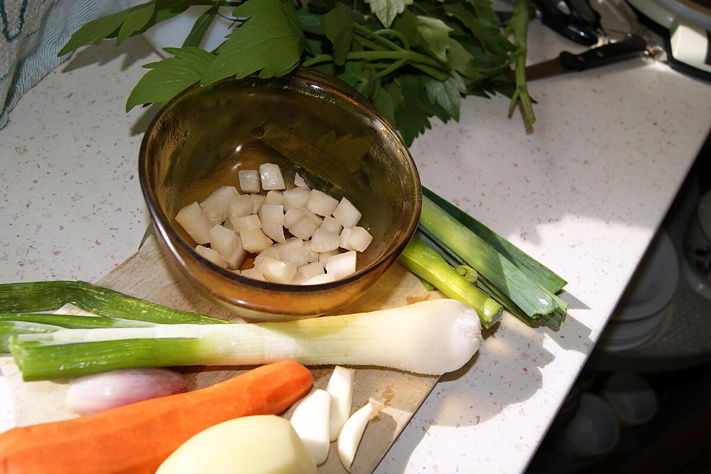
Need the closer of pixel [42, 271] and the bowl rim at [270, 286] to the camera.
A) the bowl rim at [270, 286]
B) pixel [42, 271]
A) the bowl rim at [270, 286]
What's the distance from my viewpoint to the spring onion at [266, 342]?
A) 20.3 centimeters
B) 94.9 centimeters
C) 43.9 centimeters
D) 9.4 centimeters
C) 43.9 centimeters
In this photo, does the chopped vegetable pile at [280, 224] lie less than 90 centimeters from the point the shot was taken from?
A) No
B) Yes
B) Yes
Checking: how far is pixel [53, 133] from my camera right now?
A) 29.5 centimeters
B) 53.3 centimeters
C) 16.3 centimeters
B) 53.3 centimeters
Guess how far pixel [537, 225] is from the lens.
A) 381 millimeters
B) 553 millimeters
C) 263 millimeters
B) 553 millimeters
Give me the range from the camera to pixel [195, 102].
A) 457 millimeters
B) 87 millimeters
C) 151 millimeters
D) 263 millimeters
A) 457 millimeters
